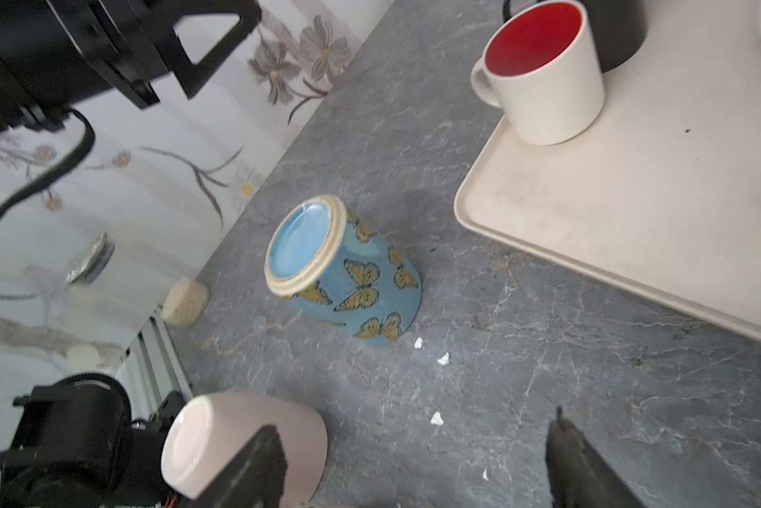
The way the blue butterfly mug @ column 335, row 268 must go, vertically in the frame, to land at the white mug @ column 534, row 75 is up.
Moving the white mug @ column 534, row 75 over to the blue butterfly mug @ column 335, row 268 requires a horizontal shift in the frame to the left.
